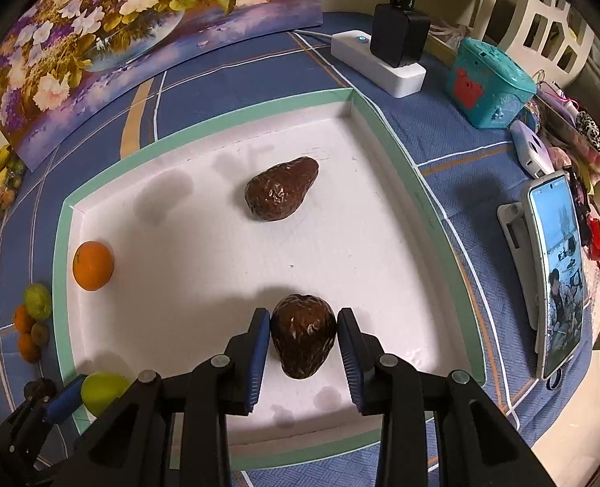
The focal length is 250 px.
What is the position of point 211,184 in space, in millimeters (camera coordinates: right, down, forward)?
(-66, -44, 171)

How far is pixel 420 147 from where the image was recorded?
175 millimetres

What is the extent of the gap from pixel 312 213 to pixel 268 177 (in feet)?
0.129

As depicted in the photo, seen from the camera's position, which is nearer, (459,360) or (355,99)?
(459,360)

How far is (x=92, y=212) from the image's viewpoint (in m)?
0.173

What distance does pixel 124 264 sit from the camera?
15.5cm

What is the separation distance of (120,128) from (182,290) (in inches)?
8.70

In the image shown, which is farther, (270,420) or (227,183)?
(227,183)

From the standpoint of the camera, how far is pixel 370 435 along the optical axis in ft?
0.313

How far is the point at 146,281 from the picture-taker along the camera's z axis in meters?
0.150

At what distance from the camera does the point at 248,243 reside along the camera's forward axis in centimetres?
15.4

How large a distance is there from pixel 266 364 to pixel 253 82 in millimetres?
253

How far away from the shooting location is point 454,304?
12.0 centimetres

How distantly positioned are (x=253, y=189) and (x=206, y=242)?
0.166 feet

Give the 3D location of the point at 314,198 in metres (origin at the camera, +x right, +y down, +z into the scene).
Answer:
(0.009, -0.030, 0.162)

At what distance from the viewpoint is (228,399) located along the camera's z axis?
0.061 m

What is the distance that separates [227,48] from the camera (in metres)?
0.252

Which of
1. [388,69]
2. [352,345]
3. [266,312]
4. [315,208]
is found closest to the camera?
[352,345]

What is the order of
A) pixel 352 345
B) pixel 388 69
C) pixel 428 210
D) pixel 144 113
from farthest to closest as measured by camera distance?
1. pixel 144 113
2. pixel 388 69
3. pixel 428 210
4. pixel 352 345

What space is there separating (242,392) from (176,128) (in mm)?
224

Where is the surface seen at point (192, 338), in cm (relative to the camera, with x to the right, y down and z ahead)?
(-6.8, 6.0, 13.6)

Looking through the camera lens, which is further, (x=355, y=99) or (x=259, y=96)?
(x=259, y=96)
